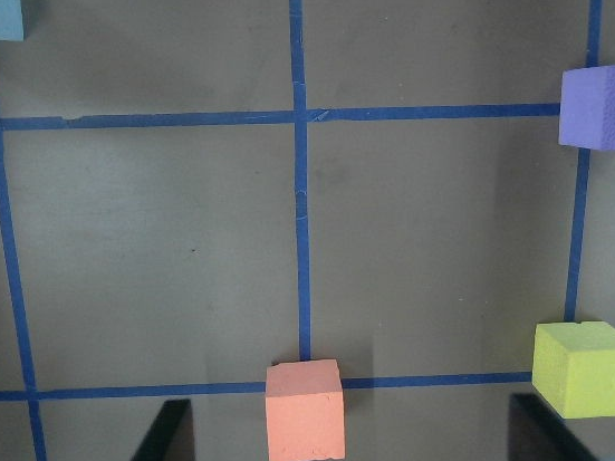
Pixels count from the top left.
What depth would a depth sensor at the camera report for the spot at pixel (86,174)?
roughly 42.4cm

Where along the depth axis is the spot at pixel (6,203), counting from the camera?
roughly 42.8cm

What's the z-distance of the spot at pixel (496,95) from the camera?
roughly 41.9cm

